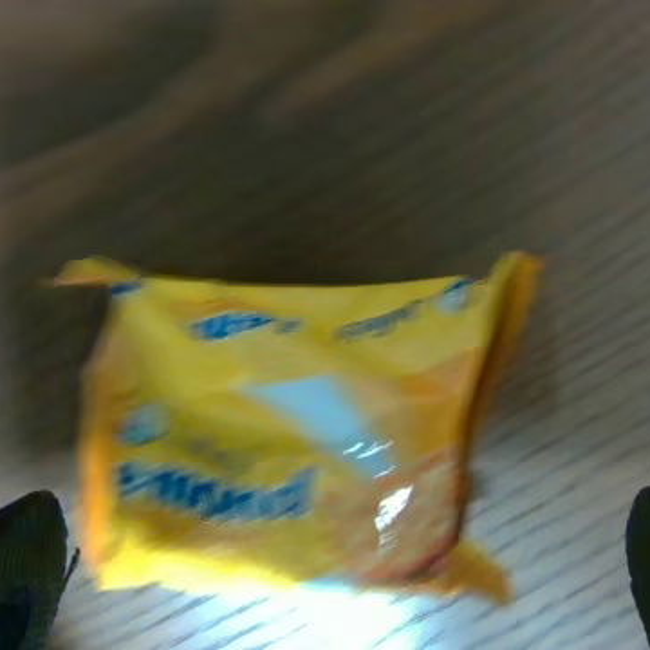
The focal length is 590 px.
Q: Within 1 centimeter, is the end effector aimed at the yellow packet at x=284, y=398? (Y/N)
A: N
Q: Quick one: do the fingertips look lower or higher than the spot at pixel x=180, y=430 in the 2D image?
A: lower
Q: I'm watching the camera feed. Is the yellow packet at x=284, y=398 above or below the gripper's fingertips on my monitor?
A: above
